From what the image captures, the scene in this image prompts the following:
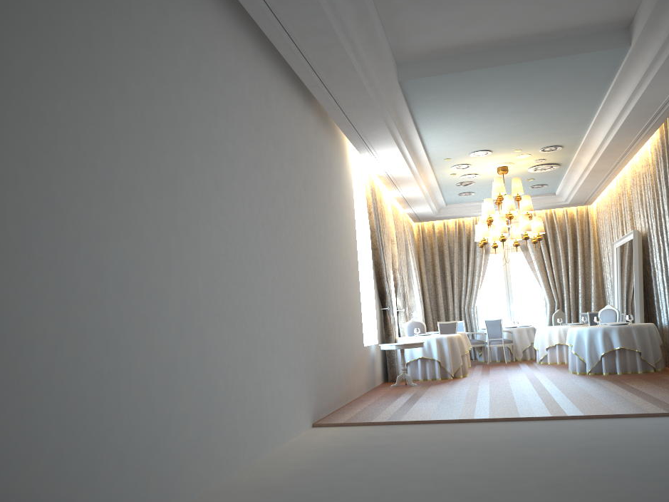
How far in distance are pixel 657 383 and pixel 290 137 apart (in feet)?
21.1

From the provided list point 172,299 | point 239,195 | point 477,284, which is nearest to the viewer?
point 172,299

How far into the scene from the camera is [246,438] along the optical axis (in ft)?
18.0

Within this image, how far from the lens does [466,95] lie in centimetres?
913

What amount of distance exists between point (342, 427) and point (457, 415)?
135 centimetres

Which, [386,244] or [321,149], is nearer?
[321,149]

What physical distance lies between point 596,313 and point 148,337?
11.7 meters

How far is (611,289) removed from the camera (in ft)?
53.3

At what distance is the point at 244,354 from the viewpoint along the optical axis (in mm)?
5619

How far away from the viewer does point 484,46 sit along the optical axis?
8.11 m

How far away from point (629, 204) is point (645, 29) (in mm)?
7032

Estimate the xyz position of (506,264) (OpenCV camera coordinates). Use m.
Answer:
(5.00, 0.40, 18.36)

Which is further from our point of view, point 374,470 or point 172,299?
point 374,470

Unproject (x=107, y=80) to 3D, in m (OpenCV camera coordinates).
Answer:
(-1.39, -1.04, 3.90)

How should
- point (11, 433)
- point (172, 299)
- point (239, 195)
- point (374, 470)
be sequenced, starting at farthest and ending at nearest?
1. point (239, 195)
2. point (374, 470)
3. point (172, 299)
4. point (11, 433)

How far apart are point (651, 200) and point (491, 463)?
8590mm

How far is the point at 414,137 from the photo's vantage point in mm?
10883

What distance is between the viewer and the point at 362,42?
706 cm

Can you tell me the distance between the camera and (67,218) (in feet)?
11.1

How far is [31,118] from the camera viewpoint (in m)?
3.19

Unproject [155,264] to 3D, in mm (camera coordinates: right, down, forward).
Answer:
(-1200, 93, 4251)

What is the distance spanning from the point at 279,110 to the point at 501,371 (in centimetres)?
814

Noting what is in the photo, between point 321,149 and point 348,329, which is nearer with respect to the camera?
point 321,149
